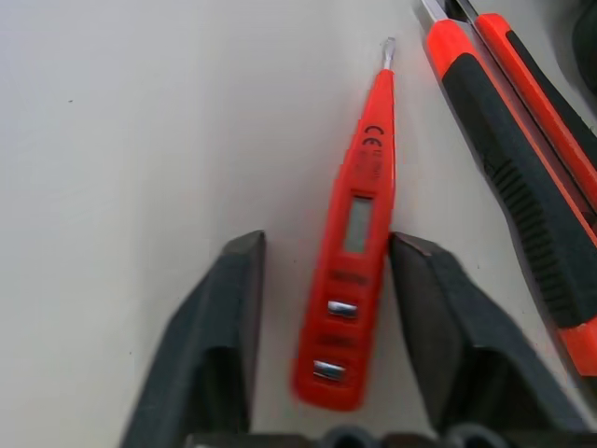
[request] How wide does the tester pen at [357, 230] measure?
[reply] 16 millimeters
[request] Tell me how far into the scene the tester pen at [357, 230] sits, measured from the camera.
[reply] 93 millimeters
